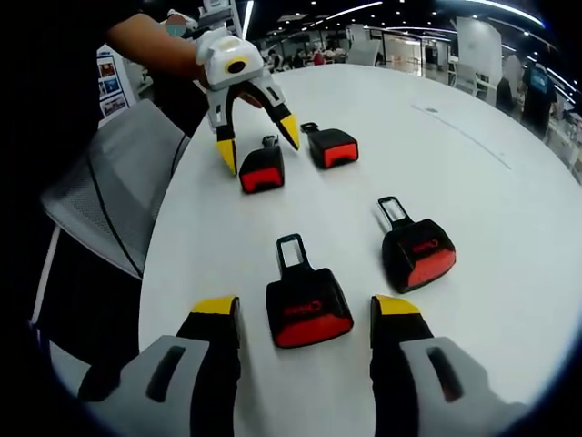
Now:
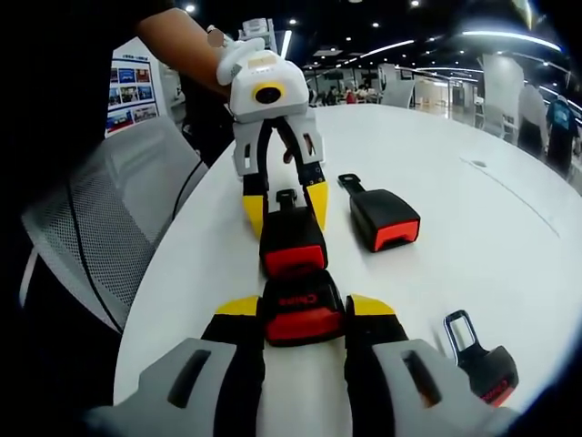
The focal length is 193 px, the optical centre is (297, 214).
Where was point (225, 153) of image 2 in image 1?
[202, 122]
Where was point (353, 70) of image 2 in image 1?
[319, 32]
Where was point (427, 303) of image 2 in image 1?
[369, 197]
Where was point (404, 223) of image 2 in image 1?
[344, 145]
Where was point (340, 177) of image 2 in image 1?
[302, 125]
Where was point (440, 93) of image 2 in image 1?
[412, 51]
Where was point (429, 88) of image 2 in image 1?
[401, 46]
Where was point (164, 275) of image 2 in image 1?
[171, 218]
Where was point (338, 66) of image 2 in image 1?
[304, 29]
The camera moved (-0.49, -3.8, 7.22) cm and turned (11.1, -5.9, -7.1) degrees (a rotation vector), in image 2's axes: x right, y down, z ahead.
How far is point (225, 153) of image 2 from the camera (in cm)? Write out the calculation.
Same point in image 1: (202, 122)
Lens distortion: too large to triangulate
Depth ≈ 60.3 cm
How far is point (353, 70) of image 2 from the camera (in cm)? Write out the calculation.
Same point in image 1: (319, 32)
Lens distortion: too large to triangulate
Depth ≈ 483.6 cm
